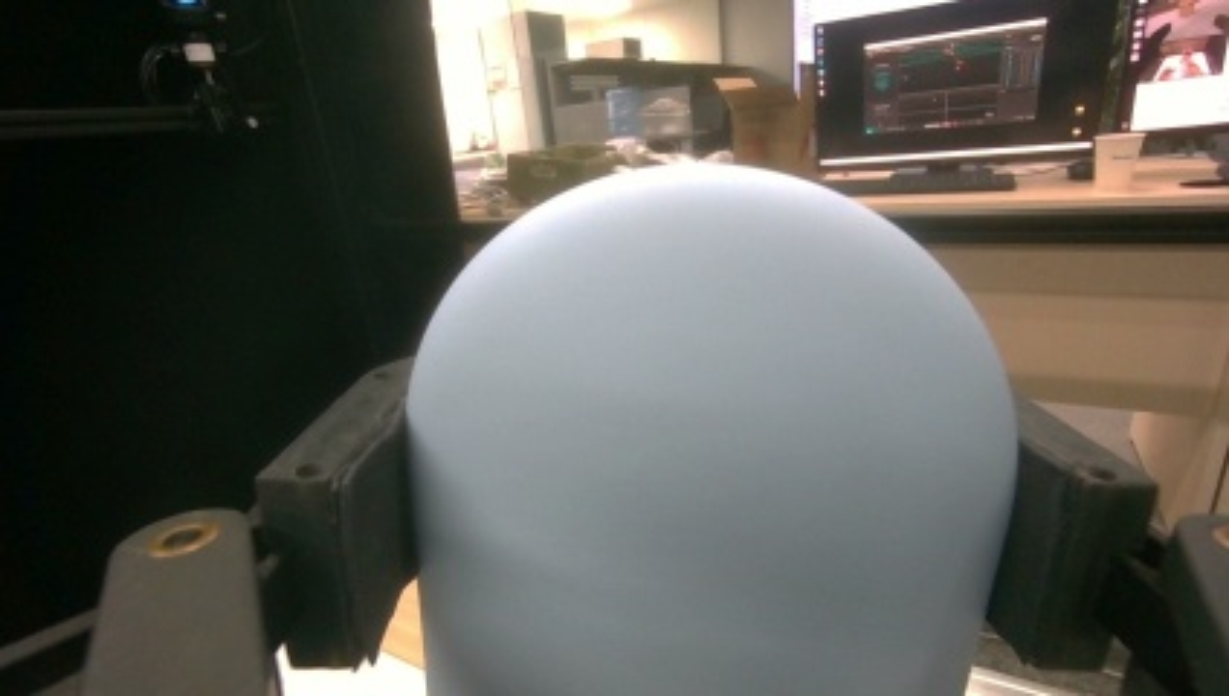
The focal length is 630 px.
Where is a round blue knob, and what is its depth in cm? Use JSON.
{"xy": [711, 436], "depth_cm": 6.7}
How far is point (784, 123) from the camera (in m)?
1.619
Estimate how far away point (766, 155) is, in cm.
166.6
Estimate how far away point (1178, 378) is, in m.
1.294
